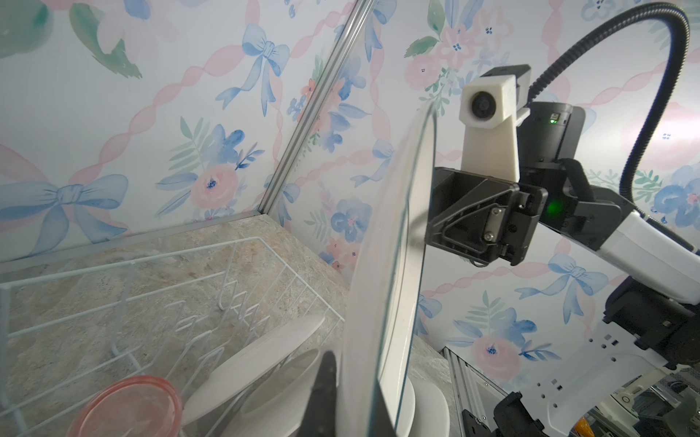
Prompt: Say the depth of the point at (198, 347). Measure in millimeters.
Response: 354mm

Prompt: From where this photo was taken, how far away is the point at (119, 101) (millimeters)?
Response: 336mm

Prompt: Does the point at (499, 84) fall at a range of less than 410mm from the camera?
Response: Yes

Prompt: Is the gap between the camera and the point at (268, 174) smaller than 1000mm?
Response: Yes

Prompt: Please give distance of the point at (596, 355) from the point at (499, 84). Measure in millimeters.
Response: 450mm

